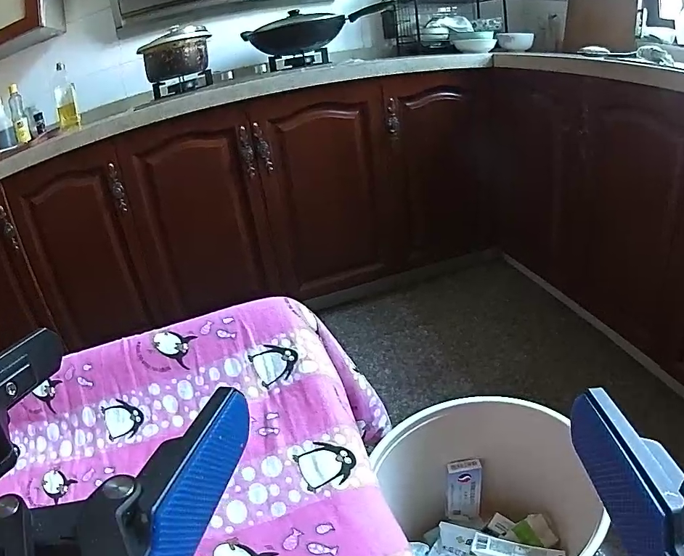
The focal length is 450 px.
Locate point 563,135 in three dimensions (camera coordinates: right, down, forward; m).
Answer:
(0.606, -0.401, 1.090)

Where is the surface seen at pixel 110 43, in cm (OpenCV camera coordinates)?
(-94.1, -89.6, 141.2)

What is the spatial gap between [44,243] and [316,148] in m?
0.90

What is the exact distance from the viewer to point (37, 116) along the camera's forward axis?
1.32 m

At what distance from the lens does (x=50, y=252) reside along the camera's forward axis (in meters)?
1.18

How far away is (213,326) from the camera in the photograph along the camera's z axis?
1.692ft

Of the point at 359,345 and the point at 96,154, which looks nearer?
the point at 96,154

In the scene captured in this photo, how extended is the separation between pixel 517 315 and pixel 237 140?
3.342ft

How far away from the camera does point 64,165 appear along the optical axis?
1.10 metres

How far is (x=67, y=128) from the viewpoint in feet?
4.32

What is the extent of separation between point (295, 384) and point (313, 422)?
0.06 m

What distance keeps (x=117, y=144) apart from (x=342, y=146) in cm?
67.4

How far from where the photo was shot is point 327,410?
0.42 metres

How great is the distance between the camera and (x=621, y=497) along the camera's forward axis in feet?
0.25

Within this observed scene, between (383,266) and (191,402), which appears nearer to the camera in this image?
(191,402)

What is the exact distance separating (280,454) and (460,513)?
0.34 metres

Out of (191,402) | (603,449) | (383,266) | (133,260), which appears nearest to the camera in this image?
(603,449)

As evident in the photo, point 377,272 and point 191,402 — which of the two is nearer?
point 191,402

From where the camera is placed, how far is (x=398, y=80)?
4.161 feet

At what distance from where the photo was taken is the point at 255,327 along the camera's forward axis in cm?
51.6

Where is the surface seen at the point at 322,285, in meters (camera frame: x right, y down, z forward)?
(-0.067, 0.026, 1.507)

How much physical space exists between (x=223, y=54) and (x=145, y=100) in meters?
0.35

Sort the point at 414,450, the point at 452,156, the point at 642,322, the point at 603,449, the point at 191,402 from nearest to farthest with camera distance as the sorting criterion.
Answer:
the point at 603,449
the point at 191,402
the point at 414,450
the point at 642,322
the point at 452,156
